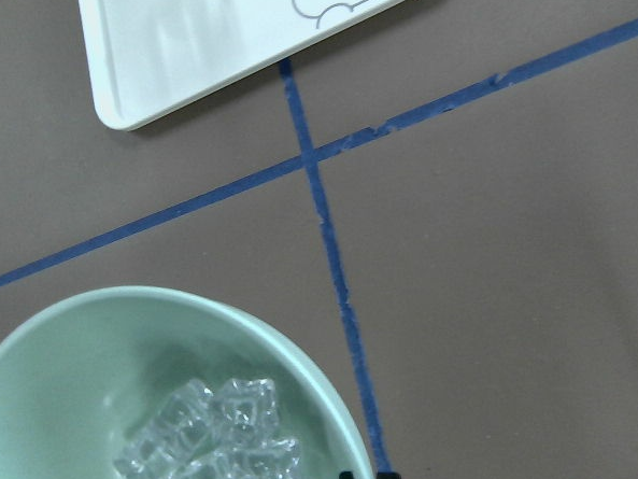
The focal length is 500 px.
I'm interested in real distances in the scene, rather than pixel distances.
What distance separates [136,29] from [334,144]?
21.5 cm

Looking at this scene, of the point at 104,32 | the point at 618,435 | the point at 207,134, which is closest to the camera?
the point at 618,435

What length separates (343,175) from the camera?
0.343 metres

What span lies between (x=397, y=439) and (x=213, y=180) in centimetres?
22.6

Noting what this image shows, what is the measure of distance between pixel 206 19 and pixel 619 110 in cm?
30.5

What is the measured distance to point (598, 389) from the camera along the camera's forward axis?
274mm

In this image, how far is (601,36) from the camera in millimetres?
289

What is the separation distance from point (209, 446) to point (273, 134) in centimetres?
23.3

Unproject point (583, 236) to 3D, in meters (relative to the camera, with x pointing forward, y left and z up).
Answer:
(0.284, -0.152, 0.002)

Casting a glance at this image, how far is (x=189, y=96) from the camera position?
1.258 feet

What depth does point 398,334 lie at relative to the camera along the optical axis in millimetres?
318

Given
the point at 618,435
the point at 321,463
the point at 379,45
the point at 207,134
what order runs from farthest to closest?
the point at 207,134
the point at 379,45
the point at 618,435
the point at 321,463

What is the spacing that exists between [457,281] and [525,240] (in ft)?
0.154

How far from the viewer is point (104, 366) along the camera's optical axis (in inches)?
7.89

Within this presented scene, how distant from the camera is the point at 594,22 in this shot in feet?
0.956

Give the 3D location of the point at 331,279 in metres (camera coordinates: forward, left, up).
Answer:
(0.339, -0.009, -0.027)

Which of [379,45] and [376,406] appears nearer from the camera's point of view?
[376,406]

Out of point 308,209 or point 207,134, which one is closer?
point 308,209

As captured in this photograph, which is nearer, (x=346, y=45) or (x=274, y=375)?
(x=274, y=375)

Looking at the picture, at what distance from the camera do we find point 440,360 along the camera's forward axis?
1.008 ft

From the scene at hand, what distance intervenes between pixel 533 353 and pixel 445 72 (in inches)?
7.23

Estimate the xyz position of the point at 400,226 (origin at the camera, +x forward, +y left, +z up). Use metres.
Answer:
(0.324, -0.054, 0.008)

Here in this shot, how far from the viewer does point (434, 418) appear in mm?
305
